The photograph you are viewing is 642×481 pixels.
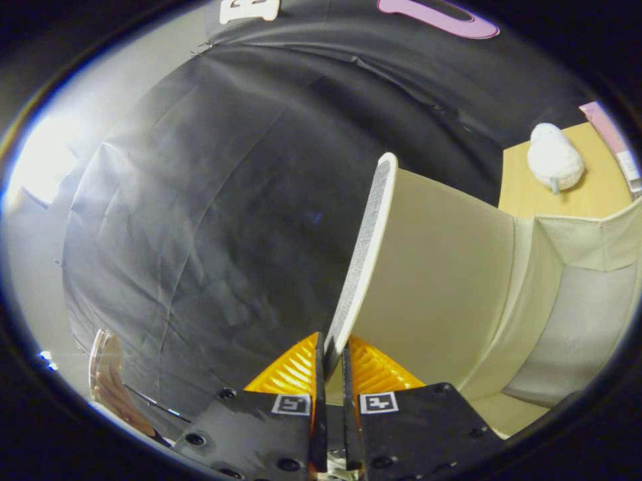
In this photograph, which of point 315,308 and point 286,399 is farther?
point 315,308

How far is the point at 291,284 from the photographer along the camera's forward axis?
47.3cm

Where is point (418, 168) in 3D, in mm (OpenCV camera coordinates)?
(249, -218, 498)

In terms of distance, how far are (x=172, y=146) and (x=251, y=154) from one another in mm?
248

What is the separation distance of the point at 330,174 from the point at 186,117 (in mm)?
469

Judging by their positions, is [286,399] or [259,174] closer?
[286,399]

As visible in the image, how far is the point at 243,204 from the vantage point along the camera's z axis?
46.1cm

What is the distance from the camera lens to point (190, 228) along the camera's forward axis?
45.1cm

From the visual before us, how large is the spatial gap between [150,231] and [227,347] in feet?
1.283

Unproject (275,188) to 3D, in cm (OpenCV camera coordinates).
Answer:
(-10.2, -13.3, 46.7)

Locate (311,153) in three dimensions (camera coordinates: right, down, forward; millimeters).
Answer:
(-23, -229, 470)

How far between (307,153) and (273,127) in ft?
0.388

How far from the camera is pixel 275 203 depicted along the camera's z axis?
0.468 meters

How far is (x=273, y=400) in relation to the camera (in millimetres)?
63

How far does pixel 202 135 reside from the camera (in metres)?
0.443

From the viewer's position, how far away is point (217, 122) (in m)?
0.444

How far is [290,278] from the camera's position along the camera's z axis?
0.473m

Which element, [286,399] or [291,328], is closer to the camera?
[286,399]

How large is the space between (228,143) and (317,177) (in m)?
0.245

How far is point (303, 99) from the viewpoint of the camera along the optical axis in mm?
457

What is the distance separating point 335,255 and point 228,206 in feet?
0.895
